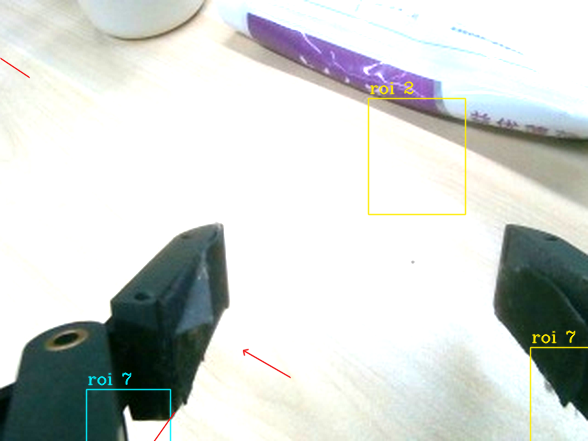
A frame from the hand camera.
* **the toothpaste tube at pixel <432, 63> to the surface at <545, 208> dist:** 71 mm
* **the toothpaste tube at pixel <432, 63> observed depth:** 157 mm
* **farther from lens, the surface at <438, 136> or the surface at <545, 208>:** the surface at <438, 136>
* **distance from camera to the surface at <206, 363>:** 133 mm
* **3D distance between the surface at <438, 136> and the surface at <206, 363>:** 126 mm
